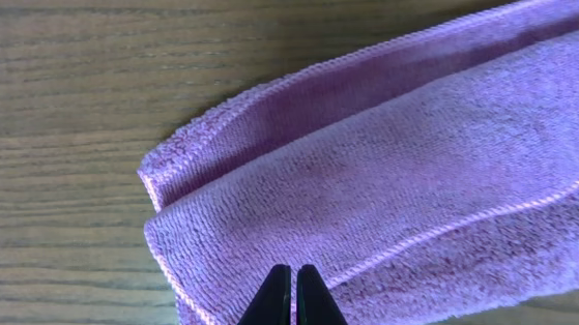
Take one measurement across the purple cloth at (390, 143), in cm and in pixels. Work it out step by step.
Real size ≈ 12.2 cm
Edges: (368, 48), (433, 321)
Size in the image = √((433 - 368)² + (321 - 48)²) = 281 px
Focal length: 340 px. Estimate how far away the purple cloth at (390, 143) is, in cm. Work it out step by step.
Depth = focal length · real size / size in the image = 340 · 12.2 / 281 = 14.8 cm
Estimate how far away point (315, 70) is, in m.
0.146
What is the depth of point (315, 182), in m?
0.141
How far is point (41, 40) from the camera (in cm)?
15.8
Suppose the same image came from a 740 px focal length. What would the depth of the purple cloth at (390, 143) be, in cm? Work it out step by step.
Depth = focal length · real size / size in the image = 740 · 12.2 / 281 = 32.1 cm
